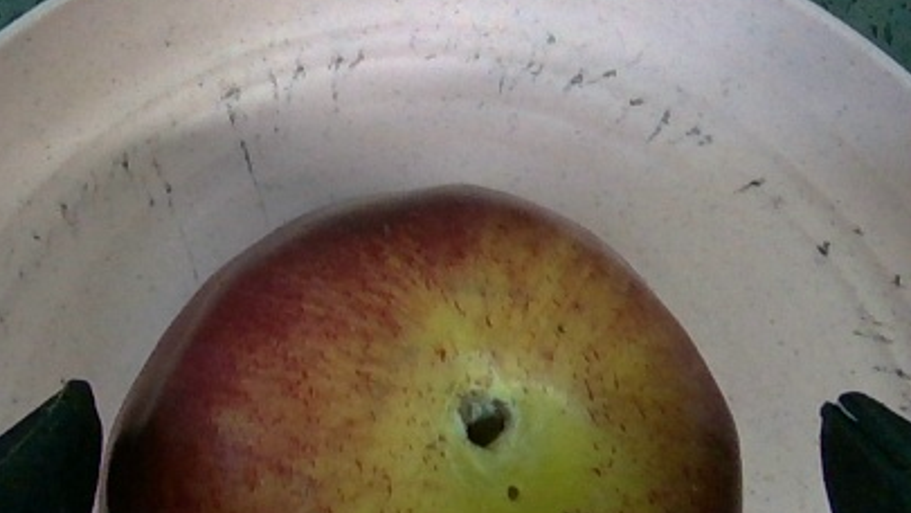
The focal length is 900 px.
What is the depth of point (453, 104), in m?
0.176
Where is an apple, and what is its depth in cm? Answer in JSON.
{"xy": [419, 466], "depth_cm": 8.5}
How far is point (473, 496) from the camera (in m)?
0.086
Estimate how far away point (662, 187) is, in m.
0.176
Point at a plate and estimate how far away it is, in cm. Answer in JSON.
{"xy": [329, 16], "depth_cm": 17.1}
